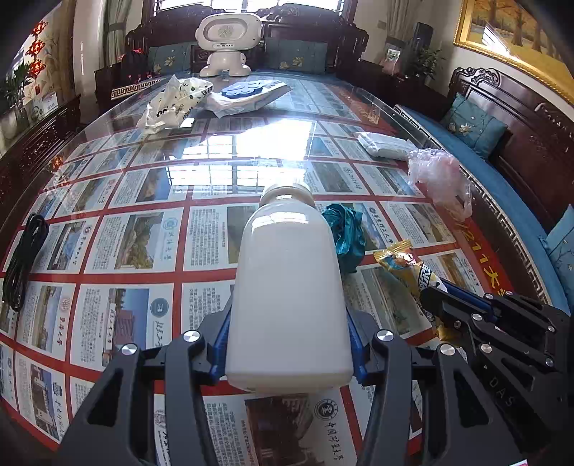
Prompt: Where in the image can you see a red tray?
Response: Not in the image

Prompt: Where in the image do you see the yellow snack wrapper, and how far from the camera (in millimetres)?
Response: column 401, row 263, 147 mm

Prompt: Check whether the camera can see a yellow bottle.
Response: No

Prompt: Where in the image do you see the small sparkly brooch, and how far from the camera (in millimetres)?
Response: Not in the image

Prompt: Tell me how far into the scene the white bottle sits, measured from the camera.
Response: 87 mm

